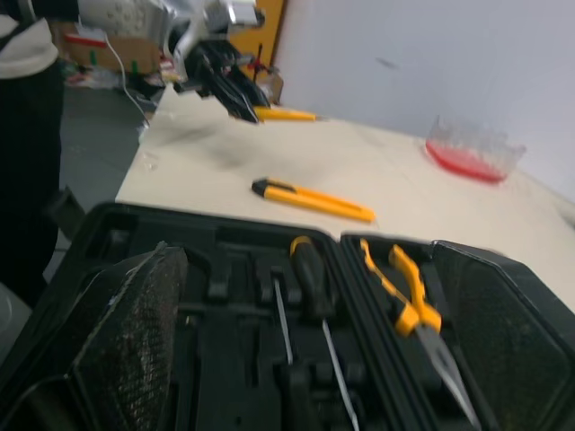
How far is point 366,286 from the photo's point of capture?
0.262m

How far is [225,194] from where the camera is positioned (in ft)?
1.219

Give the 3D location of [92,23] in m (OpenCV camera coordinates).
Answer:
(-0.222, -0.217, 0.393)

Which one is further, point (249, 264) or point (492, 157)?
point (492, 157)

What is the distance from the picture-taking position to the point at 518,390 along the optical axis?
63 mm

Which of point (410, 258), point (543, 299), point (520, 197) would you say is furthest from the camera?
point (520, 197)

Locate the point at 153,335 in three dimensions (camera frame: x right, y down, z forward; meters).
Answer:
(-0.028, 0.024, 0.072)

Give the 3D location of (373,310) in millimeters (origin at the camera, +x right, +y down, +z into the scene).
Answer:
(57, 63, 238)

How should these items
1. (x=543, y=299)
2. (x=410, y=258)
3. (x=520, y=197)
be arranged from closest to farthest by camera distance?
(x=543, y=299) → (x=410, y=258) → (x=520, y=197)

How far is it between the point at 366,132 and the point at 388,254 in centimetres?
46.6

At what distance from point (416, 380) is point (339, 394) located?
4.5cm

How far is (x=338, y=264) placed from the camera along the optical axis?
27.6cm

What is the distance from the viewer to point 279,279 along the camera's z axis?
258 mm

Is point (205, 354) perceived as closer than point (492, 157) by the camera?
Yes

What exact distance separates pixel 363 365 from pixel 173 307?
156 millimetres

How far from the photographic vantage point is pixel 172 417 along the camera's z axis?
168 millimetres

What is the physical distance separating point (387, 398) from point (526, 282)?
150 mm

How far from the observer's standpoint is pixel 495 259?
0.073 meters

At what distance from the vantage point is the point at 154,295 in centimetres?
7.4

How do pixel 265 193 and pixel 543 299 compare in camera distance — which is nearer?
pixel 543 299

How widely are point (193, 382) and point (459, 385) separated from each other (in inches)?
6.03

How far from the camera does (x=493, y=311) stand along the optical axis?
71 mm

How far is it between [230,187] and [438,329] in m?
0.247
